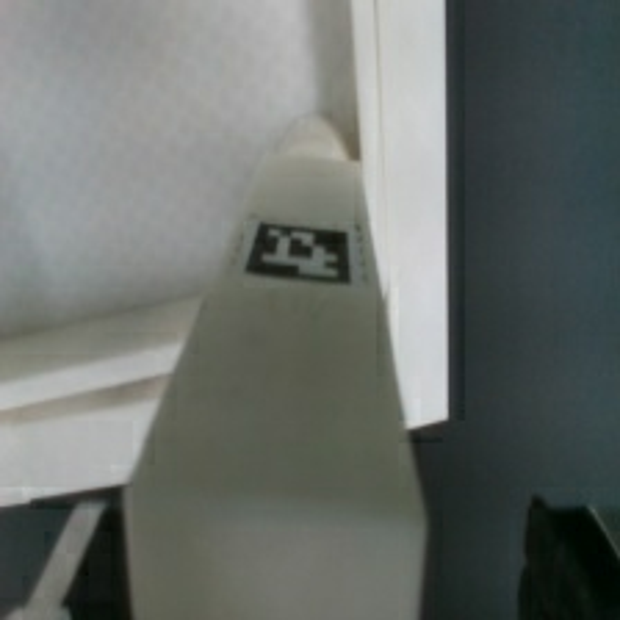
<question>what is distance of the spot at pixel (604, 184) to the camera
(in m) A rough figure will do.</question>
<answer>0.18 metres</answer>
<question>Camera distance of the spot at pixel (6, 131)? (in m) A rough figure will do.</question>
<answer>0.17 metres</answer>
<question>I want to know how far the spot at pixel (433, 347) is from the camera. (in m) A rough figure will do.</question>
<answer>0.16 metres</answer>
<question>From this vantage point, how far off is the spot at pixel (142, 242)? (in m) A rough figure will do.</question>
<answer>0.18 metres</answer>
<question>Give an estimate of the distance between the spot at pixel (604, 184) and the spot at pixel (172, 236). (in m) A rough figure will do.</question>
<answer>0.18 metres</answer>
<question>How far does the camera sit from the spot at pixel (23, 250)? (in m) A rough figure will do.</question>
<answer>0.19 metres</answer>
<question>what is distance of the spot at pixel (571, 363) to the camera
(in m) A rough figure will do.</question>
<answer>0.19 metres</answer>
